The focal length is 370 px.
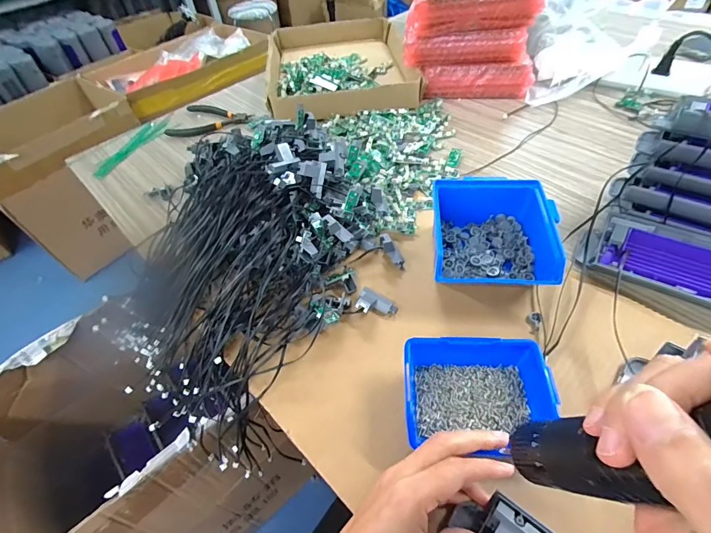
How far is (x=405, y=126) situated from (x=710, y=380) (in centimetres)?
57.0

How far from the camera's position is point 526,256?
40.6 cm

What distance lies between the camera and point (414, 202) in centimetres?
49.5

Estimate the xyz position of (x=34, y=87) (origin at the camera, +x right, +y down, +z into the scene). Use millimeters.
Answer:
(-1159, -648, 1336)

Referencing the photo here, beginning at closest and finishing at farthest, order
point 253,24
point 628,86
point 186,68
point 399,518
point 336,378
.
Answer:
point 399,518 → point 336,378 → point 628,86 → point 186,68 → point 253,24

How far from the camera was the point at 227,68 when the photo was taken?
5.352ft

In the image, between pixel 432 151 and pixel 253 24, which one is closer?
pixel 432 151

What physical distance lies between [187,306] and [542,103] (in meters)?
0.66

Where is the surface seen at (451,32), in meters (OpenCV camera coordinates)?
(0.162, -0.396, 0.627)

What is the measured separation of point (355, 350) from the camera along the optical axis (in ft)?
1.19

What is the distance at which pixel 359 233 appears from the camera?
437mm

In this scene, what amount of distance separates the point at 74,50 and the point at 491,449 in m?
2.06

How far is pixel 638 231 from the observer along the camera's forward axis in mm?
409

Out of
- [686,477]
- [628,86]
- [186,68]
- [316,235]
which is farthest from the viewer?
[186,68]

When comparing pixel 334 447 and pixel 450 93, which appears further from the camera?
pixel 450 93

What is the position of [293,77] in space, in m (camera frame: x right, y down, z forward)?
(-0.120, -0.368, 0.719)

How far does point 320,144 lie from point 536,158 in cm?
32.4

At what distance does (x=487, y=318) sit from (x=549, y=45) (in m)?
0.67

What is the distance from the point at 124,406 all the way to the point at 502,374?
921 mm

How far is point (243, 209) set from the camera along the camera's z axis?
0.42 m

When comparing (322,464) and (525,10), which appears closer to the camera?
(322,464)

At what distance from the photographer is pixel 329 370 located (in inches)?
13.81

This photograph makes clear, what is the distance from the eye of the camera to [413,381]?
32.3 centimetres
